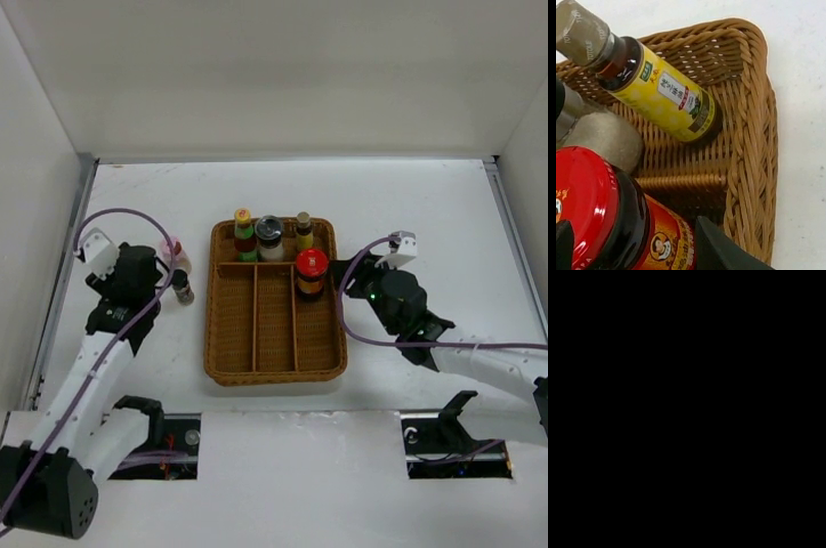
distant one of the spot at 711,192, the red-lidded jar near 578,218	The spot at 711,192
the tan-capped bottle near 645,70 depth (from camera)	251mm
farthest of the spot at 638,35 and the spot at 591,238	The spot at 638,35
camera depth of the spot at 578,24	214mm
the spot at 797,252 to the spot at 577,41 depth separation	46mm
